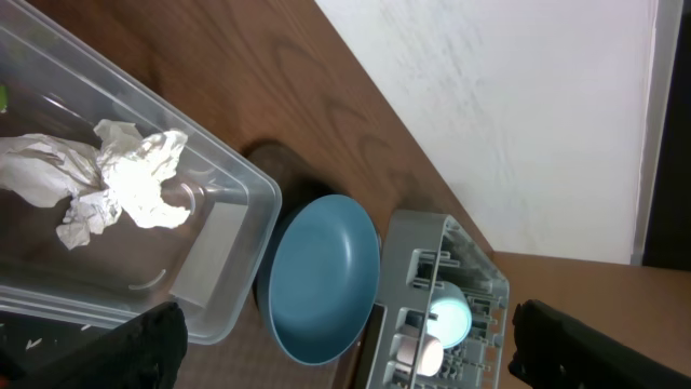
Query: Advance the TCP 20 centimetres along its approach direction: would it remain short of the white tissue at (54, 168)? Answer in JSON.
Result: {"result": false}
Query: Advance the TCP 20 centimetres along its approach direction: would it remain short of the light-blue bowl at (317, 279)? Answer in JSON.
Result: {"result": true}
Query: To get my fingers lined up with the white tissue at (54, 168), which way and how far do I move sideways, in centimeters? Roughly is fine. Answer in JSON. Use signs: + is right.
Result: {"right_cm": -19}
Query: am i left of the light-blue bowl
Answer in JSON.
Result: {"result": false}
